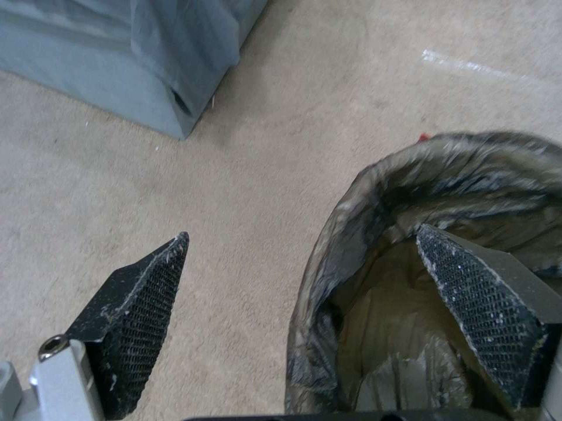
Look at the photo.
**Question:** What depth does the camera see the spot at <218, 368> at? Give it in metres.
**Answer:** around 0.40 m

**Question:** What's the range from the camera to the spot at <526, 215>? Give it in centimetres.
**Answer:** around 22 cm

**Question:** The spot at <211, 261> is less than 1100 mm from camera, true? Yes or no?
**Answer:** yes

